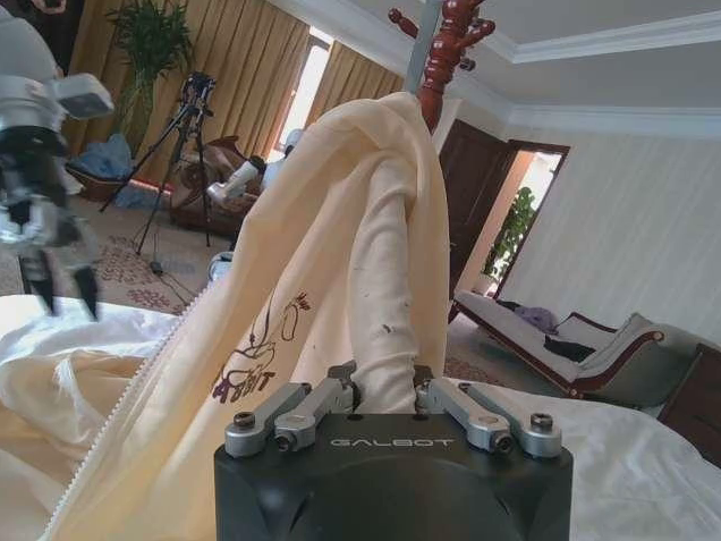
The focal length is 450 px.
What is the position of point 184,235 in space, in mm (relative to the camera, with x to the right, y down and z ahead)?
(-1478, -293, 3695)

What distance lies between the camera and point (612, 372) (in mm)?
2824

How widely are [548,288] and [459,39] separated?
12.209 feet

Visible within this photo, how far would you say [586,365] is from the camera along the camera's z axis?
3.01 meters

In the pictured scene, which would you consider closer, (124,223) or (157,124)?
(124,223)

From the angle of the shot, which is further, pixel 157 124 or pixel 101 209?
pixel 157 124

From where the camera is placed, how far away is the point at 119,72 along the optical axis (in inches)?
161.17

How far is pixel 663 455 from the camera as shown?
3.970 ft

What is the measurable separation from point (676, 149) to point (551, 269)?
1.41 meters

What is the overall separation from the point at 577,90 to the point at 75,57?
4566mm

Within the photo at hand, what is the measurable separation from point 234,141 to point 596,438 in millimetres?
4176

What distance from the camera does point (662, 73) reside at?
3157 mm

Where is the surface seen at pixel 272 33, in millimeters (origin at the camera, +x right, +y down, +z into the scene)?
(-896, -2416, 4496)

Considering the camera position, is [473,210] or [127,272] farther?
[473,210]

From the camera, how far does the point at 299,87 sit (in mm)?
4822

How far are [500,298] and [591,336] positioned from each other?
1.22m

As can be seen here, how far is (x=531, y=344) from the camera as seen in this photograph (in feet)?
11.12

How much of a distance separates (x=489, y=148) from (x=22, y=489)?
5.41 meters

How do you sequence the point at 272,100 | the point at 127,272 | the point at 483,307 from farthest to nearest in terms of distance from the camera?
1. the point at 272,100
2. the point at 483,307
3. the point at 127,272

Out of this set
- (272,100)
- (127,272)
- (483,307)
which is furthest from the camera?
(272,100)

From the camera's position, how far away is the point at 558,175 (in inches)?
180.99

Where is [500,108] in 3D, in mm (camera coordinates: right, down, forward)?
(1650, -1913, 5242)

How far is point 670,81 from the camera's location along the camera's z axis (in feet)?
10.57
